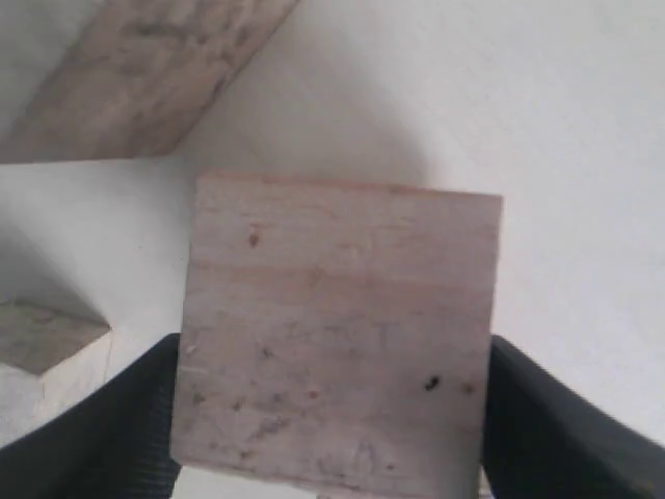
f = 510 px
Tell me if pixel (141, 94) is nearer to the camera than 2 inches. no
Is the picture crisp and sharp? No, it looks rather soft and slightly blurry.
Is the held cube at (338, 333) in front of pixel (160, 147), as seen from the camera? yes
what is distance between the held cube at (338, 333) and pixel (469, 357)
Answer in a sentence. The estimated distance from pixel (469, 357) to the held cube at (338, 333) is 1.0 inches.
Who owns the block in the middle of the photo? I can't tell from the photo.
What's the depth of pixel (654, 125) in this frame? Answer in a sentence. The scene depth at pixel (654, 125) is 5.8 inches.
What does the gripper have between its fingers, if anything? It appears to be holding a pinkish-brown block with dark specks on its face.
